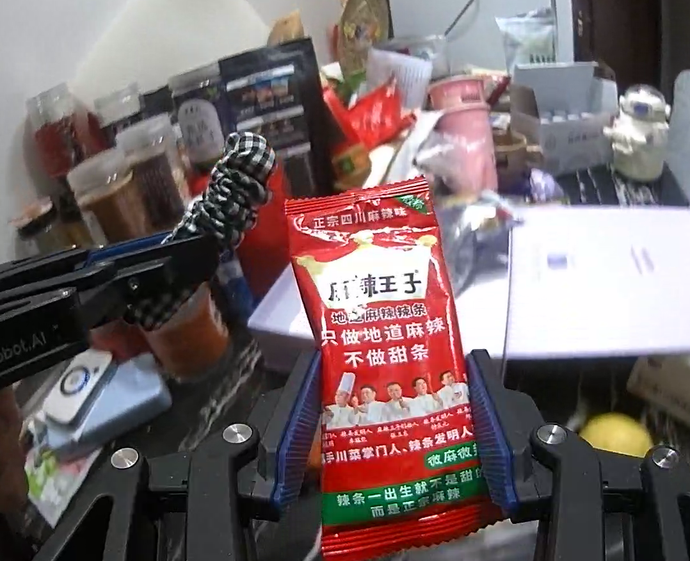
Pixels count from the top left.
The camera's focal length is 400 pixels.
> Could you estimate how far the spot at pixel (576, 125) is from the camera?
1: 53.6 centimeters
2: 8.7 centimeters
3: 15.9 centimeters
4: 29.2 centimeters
1
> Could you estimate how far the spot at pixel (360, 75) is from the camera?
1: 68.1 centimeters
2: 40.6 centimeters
1
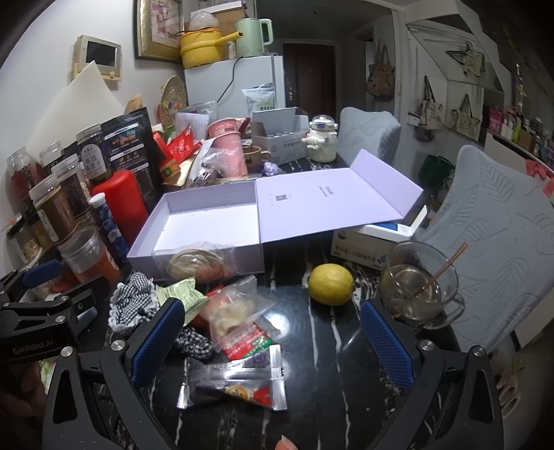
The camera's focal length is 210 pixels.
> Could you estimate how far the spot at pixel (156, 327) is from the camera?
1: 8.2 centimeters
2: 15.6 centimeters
1
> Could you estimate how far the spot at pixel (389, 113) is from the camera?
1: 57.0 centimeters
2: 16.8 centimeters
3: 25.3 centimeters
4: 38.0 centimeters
1
